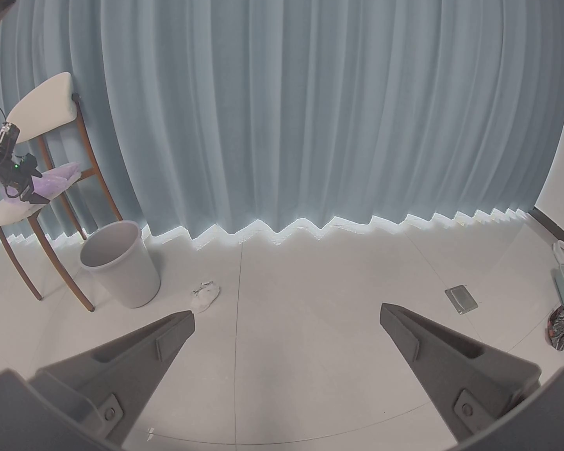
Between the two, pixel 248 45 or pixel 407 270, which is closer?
pixel 248 45

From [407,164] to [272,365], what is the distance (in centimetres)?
87.1

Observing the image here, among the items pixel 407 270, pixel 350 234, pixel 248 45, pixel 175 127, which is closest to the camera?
pixel 248 45

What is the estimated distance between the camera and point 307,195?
845mm

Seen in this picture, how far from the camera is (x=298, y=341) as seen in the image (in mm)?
542

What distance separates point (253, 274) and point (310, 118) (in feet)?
1.93

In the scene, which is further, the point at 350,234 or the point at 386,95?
the point at 350,234

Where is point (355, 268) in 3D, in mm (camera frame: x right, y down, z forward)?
(278, 166, 738)

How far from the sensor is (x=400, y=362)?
45.4cm

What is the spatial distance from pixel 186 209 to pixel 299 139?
50.9cm

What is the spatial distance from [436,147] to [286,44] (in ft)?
2.33

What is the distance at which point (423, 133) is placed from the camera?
65.1cm

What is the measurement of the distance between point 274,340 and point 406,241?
2.315ft

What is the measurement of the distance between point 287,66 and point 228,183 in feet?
1.45

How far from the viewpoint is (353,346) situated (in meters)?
0.51

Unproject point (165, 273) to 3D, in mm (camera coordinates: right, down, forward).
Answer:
(-462, 194, 739)

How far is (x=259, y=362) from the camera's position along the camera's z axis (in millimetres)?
495

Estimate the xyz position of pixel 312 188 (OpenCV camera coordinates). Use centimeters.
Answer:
(12.4, -15.3, 82.0)

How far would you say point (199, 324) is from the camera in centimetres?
58.6

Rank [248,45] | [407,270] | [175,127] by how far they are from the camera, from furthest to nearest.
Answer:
[407,270] > [175,127] > [248,45]

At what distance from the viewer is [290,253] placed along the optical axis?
0.82 metres

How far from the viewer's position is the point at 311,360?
0.49 m

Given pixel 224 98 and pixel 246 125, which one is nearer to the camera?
pixel 224 98
